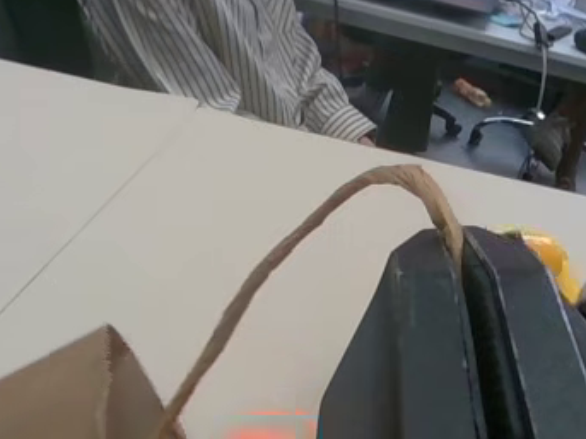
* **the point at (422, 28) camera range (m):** 1.091
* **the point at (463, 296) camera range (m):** 0.077
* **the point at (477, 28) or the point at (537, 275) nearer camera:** point at (537, 275)
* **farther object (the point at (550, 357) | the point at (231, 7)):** point at (231, 7)
